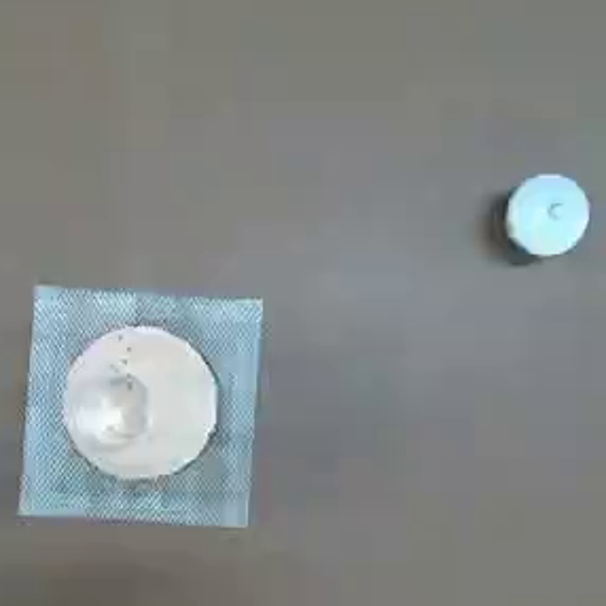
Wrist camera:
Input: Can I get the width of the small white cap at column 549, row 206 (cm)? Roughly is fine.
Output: 5
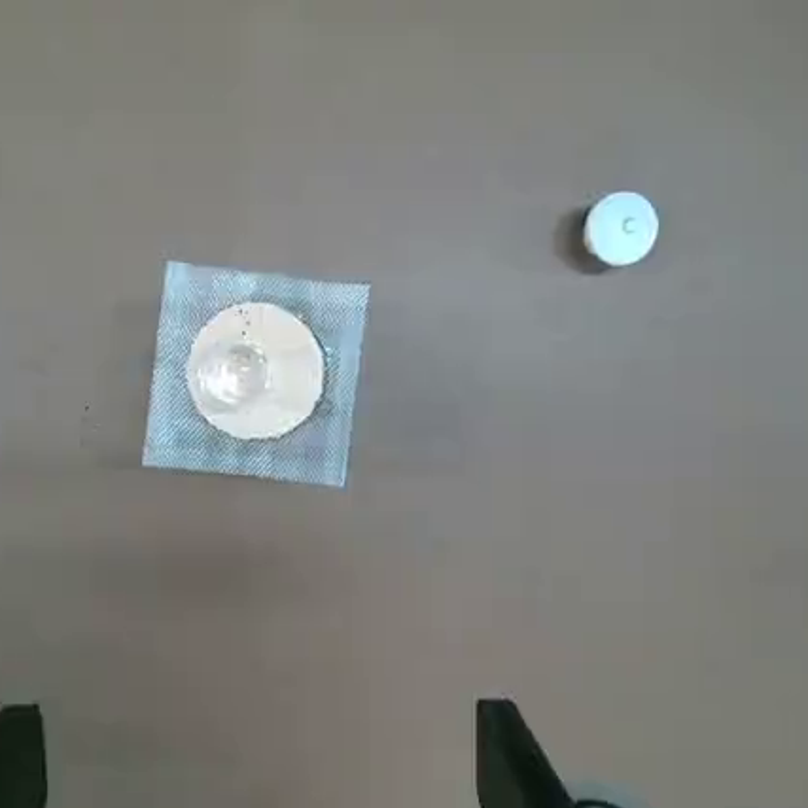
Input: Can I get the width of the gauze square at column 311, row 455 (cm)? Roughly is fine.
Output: 12
